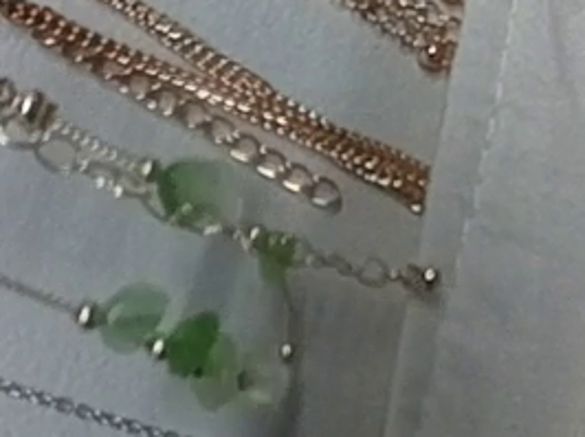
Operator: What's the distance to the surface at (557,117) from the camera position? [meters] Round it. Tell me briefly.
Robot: The camera is separated from the surface at (557,117) by 0.11 meters.
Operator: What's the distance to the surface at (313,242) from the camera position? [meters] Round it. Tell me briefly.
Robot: The camera is separated from the surface at (313,242) by 0.10 meters.
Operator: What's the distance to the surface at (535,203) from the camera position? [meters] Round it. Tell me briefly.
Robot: The camera is separated from the surface at (535,203) by 0.11 meters.
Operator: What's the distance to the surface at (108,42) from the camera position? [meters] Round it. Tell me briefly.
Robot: The camera is separated from the surface at (108,42) by 0.09 meters.
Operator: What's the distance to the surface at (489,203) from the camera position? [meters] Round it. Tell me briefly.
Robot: The camera is separated from the surface at (489,203) by 0.11 meters.
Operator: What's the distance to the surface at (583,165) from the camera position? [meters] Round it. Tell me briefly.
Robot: The camera is separated from the surface at (583,165) by 0.11 meters.
